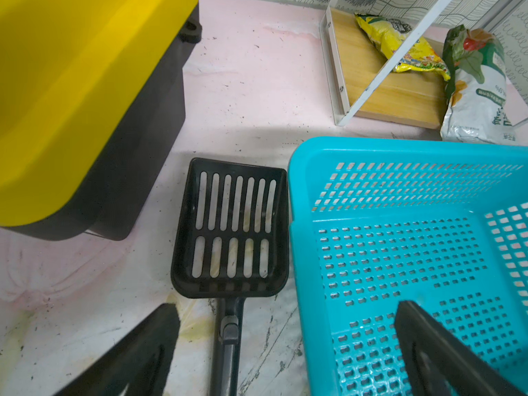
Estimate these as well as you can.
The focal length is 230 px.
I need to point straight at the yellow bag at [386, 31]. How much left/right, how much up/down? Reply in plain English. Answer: That's 0.148 meters to the right and 0.124 meters up.
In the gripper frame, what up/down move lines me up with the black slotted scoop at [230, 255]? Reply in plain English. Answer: The gripper's vertical error to the black slotted scoop at [230, 255], expressed in its own frame, is 0.073 meters down.
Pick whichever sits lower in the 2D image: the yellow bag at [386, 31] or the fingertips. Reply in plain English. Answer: In the 2D image, the fingertips appear lower than the yellow bag at [386, 31].
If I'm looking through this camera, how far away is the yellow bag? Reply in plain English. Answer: The depth is 0.344 meters.
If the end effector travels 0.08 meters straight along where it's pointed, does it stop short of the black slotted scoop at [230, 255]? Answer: Yes
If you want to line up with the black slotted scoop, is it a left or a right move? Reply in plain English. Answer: It's left for the black slotted scoop.
